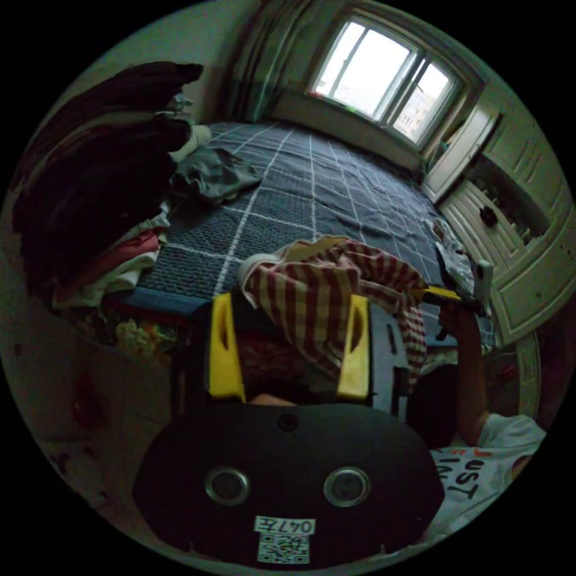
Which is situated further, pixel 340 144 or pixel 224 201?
pixel 340 144

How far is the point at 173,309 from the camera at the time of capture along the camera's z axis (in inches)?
10.66

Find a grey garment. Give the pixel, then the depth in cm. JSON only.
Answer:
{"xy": [212, 174], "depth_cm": 42.4}

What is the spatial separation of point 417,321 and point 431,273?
45.3 cm

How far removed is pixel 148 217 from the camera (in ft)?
0.887

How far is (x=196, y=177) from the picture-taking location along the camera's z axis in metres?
0.384

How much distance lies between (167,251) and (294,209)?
41.4 cm

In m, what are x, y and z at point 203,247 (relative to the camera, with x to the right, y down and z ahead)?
(-0.204, -0.106, 0.361)

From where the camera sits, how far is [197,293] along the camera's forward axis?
0.302m

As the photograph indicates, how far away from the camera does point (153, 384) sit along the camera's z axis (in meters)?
0.249

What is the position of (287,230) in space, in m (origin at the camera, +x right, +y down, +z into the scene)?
(-0.008, -0.181, 0.473)

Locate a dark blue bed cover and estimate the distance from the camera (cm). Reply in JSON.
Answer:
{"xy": [312, 192], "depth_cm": 63.7}

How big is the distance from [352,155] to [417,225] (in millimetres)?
1060

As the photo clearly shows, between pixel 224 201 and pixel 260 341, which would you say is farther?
pixel 224 201

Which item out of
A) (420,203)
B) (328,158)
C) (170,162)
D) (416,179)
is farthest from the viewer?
(416,179)

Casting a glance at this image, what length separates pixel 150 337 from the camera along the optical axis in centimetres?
24.9

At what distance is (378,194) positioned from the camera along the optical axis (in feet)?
3.171

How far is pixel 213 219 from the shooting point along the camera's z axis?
0.412 meters

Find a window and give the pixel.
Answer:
(384, 78)

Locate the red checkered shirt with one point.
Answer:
(324,288)

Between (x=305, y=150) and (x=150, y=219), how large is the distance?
1177 mm
